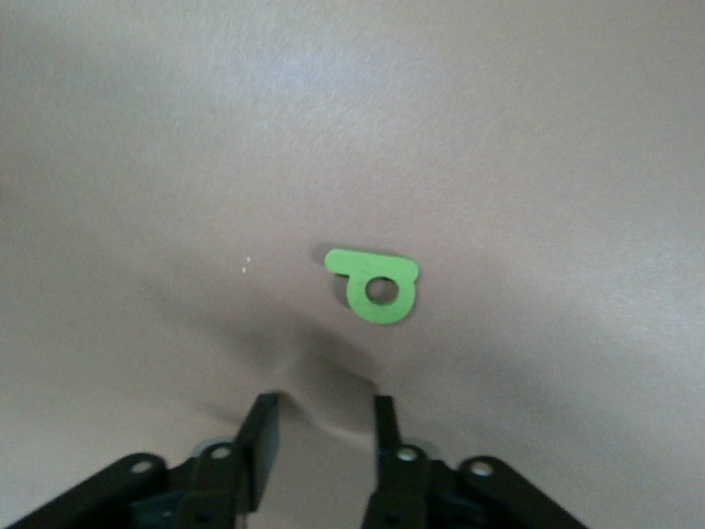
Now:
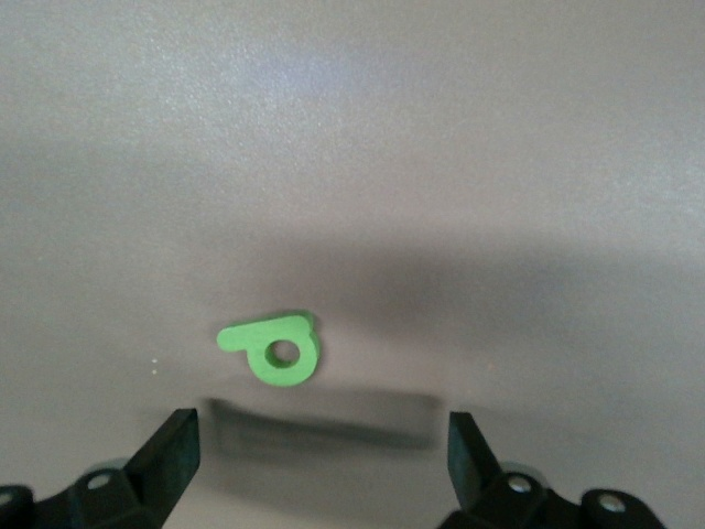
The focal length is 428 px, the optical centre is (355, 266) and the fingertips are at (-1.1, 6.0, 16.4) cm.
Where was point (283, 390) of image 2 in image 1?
[369, 326]
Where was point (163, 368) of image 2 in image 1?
[255, 269]
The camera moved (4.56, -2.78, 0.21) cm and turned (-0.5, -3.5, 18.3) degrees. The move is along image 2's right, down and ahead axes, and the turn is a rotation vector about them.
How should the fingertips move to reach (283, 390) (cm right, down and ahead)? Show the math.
In image 1: (369, 326)
Lens distortion: small
Corrected for the turn = (369, 326) rotated by (0.5, 3.5, -18.3) degrees = (412, 311)
Disparity in x = 412 - 283 = 129 px
Pixels from centre = 412 - 355 = 57 px
Depth = (focal length · move right - pixels from centre · move ahead) / disparity = (428 · 4.56 - 57 · 0.21) / 129 = (1951.68 - 11.97) / 129 = 1939.71 / 129 = 15.0 cm
Right of the camera = (x - centre x) · depth / focal length = (283 - 355) · 15.0 / 428 = -2.5 cm
Down from the camera = (y - centre y) · depth / focal length = (390 - 266) · 15.0 / 428 = 4.3 cm
From the fingertips = (right, down, depth) - fingertips = (-2.5, 4.3, 15.0) - (-1.1, 6.0, 16.4) = (-1.4, -1.7, -1.4) cm
Is that point where the fingertips would close? maybe
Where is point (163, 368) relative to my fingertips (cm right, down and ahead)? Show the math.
In image 1: (255, 269)
Lens distortion: small
Corrected for the turn = (255, 269) rotated by (0.5, 3.5, -18.3) degrees = (287, 292)
Disparity in x = 287 - 163 = 124 px
Pixels from centre = 287 - 355 = -68 px
Depth = (focal length · move right - pixels from centre · move ahead) / disparity = (428 · 4.56 - (-68) · 0.21) / 124 = (1951.68 - (-14.28)) / 124 = 1965.96 / 124 = 15.9 cm
Right of the camera = (x - centre x) · depth / focal length = (163 - 355) · 15.9 / 428 = -7.1 cm
Down from the camera = (y - centre y) · depth / focal length = (368 - 266) · 15.9 / 428 = 3.8 cm
From the fingertips = (right, down, depth) - fingertips = (-7.1, 3.8, 15.9) - (-1.1, 6.0, 16.4) = (-6.0, -2.2, -0.5) cm
Is that point where the fingertips would close? no
